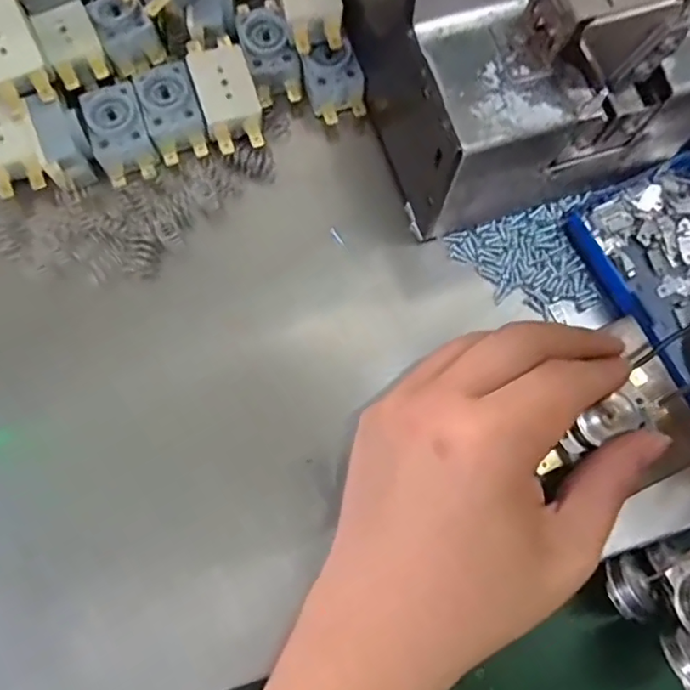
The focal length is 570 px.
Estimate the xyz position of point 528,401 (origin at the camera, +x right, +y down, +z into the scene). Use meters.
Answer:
(0.058, 0.018, 0.180)

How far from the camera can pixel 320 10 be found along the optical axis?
0.855 feet

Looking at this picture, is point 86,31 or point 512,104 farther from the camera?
point 86,31

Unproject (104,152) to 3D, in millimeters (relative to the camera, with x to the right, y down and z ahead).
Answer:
(-112, -90, 265)

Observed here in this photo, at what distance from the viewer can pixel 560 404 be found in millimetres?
185

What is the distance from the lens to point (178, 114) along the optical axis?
0.884ft

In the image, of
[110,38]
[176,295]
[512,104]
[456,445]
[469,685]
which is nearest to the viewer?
[456,445]

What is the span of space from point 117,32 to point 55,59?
0.104 ft

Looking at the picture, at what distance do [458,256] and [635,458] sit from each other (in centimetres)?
11.8

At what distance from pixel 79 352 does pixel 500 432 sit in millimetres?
300

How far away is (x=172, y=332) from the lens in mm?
421

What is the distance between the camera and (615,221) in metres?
0.270

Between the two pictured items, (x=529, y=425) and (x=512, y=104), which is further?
(x=512, y=104)

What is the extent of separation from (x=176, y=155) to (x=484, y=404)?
0.637ft

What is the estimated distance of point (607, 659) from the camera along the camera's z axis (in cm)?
25.2

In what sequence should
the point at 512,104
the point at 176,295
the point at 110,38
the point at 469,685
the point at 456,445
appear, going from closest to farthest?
the point at 456,445 → the point at 512,104 → the point at 469,685 → the point at 110,38 → the point at 176,295

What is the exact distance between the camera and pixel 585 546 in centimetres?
18.9

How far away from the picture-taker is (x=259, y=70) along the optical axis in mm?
276

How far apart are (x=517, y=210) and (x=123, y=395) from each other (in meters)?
0.282

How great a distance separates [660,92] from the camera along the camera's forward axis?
209mm

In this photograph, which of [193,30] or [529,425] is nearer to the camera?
[529,425]

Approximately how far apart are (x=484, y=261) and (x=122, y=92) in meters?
0.191

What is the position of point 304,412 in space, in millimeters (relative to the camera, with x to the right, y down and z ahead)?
(-33, 56, 468)
